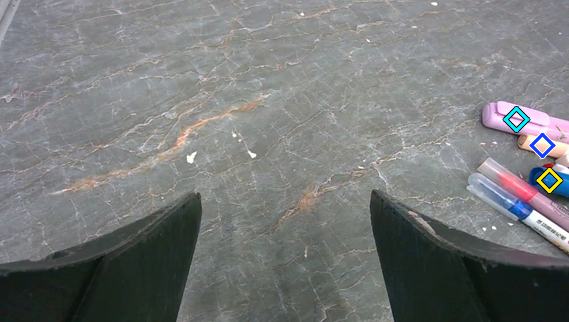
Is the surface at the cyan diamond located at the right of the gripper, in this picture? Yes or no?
yes
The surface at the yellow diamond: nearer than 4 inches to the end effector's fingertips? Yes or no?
no
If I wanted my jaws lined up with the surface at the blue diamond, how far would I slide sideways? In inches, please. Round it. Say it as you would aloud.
right: eight inches
